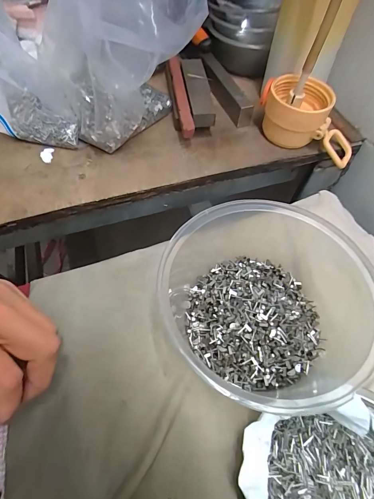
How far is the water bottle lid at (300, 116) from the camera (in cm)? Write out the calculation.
Edges: (268, 80), (343, 168)
Actual span: about 12.1 cm
Span in pixels = sqrt((343 - 268)^2 + (168 - 80)^2) = 116 px
Focal length: about 300 px
Depth = focal length * actual span / span in pixels = 300 * 12.1 / 116 = 31.3 cm
